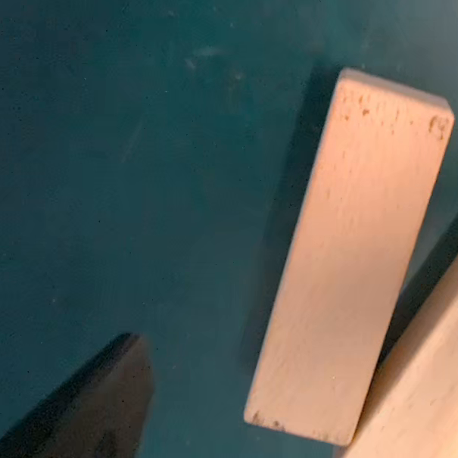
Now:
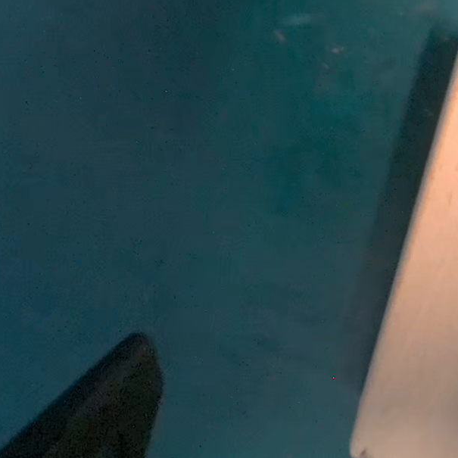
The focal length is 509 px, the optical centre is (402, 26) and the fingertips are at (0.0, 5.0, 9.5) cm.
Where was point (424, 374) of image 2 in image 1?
[307, 342]
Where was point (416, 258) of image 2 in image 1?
[302, 244]
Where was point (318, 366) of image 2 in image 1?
[213, 349]
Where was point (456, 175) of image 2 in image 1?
[334, 175]
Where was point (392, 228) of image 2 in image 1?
[282, 225]
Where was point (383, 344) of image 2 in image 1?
[274, 320]
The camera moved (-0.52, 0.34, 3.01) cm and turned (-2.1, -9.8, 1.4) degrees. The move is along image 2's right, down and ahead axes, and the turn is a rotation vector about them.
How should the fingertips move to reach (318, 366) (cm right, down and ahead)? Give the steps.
In image 1: (213, 349)
Lens distortion: small
Corrected for the turn = (213, 349) rotated by (2.1, 9.8, -1.4) degrees = (317, 313)
Disparity in y = 313 - 366 = -53 px
Pixels from centre = 313 - 26 = 287 px
Depth = (focal length · move down - pixels from centre · move ahead) / disparity = (509 · 0.34 - 287 · 3.01) / (-53) = (173.06 - 863.87) / (-53) = -690.81 / (-53) = 13.0 cm
Right of the camera ≈ -2.2 cm
Down from the camera ≈ 8.1 cm
From the fingertips = (right, down, depth) - fingertips = (-2.2, 8.1, 13.0) - (0.0, 5.0, 9.5) = (-2.2, 3.1, 3.5) cm
If I closed now, would that point be between the fingertips? no
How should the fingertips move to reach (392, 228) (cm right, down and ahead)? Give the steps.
In image 1: (282, 225)
Lens distortion: small, but non-square pixels can throw off triangulation
Depth ≈ 11.3 cm
Right of the camera ≈ -0.2 cm
Down from the camera ≈ 4.2 cm
From the fingertips = (right, down, depth) - fingertips = (-0.2, 4.2, 11.3) - (0.0, 5.0, 9.5) = (-0.2, -0.8, 1.8) cm
If I closed now, would that point be between the fingertips? no
